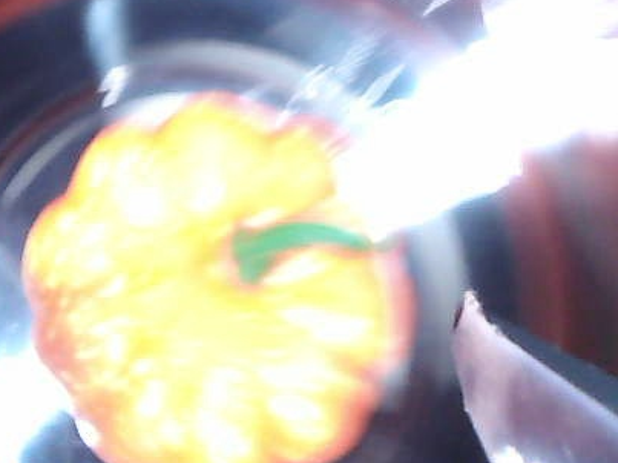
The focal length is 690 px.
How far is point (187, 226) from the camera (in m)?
0.13
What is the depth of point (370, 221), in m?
0.14
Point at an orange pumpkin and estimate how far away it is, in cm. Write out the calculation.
Pixel: (221, 325)
Edge pixels: (59, 377), (354, 224)
Size in the image = sqrt((354 - 59)^2 + (377 - 224)^2) = 332 px
Actual size ≈ 6.3 cm
Depth = focal length * actual size / size in the image = 690 * 6.3 / 332 = 13.1 cm
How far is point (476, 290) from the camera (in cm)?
18.9
